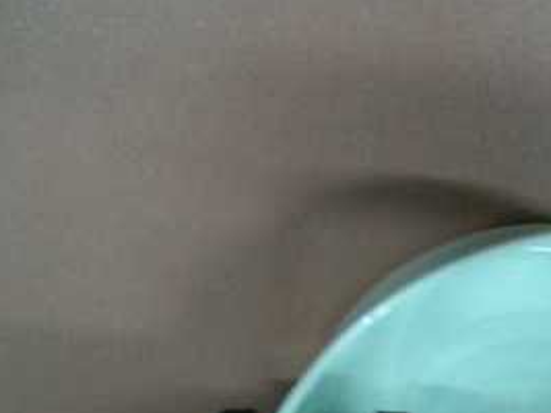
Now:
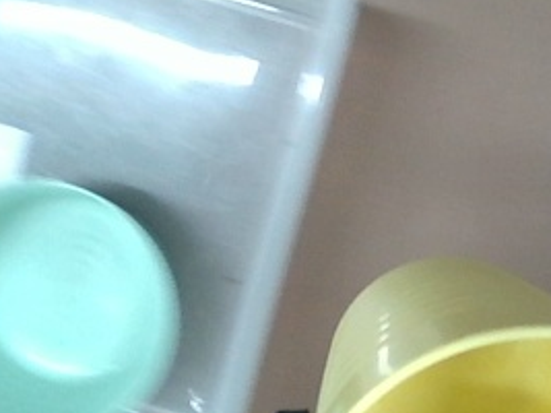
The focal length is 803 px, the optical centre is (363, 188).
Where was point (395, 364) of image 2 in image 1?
moved
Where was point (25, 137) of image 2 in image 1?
out of view
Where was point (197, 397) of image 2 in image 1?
out of view
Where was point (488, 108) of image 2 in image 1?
out of view
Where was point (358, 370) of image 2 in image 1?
moved
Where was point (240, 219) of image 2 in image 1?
out of view
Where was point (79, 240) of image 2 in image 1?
out of view
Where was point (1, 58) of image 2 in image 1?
out of view
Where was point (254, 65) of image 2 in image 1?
out of view
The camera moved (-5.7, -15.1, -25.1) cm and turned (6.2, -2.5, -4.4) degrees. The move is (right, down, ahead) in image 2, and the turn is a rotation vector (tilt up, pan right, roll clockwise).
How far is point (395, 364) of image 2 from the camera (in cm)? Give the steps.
In image 1: it moved, so can't triangulate
Estimated depth: about 13.4 cm
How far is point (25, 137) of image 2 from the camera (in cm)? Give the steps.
In image 1: out of view, so can't triangulate
Estimated depth: about 39.2 cm
